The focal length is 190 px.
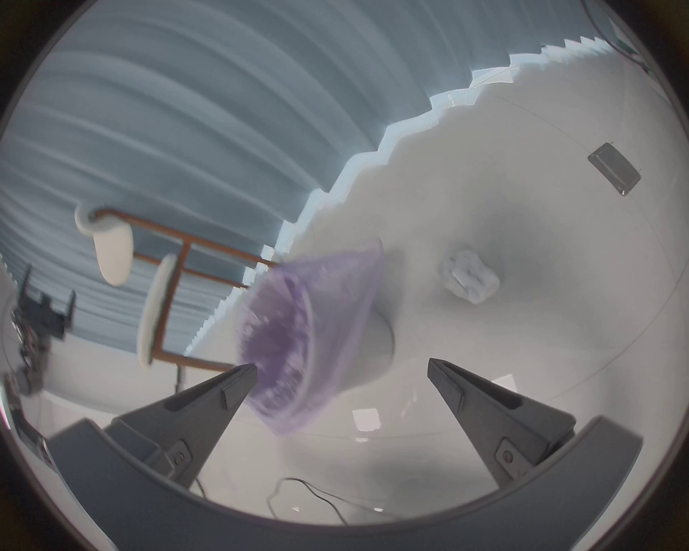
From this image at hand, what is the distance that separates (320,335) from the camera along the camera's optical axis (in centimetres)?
19.3

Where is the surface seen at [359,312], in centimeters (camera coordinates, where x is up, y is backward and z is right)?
(-4.8, -24.2, 2.0)

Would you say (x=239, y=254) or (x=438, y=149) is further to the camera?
(x=239, y=254)

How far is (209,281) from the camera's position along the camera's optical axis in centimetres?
92.9

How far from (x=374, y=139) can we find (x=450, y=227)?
0.40 meters

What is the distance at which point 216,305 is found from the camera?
1.17 metres

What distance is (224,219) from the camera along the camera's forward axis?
2.082 ft

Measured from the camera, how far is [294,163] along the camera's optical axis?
20.48 inches

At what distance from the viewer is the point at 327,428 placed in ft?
1.30

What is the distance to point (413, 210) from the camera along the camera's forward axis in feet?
1.39

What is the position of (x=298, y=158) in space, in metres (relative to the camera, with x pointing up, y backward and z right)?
(0.371, -0.519, -0.143)

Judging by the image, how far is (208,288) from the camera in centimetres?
98.6

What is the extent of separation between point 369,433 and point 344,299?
33.1cm

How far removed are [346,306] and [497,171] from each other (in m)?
0.42

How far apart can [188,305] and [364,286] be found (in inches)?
57.00

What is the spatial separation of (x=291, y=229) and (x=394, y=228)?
0.50 m

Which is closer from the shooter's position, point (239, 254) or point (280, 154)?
point (280, 154)

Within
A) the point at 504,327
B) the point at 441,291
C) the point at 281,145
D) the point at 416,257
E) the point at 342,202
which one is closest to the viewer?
the point at 504,327

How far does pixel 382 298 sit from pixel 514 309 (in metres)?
0.27

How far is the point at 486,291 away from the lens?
0.845 feet

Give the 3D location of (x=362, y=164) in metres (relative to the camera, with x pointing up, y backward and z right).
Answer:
(0.405, -0.610, 0.069)

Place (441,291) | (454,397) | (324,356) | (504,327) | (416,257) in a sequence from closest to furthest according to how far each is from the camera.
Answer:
1. (454,397)
2. (324,356)
3. (504,327)
4. (441,291)
5. (416,257)

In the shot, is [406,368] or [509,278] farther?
[406,368]
